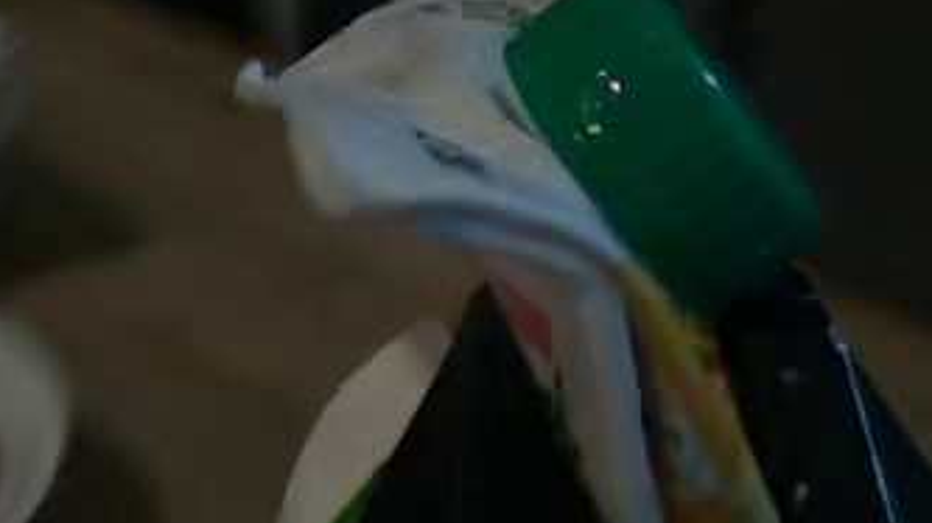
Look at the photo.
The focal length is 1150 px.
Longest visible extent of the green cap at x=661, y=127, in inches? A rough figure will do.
1 in
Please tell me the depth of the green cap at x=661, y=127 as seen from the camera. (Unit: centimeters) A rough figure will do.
8 cm
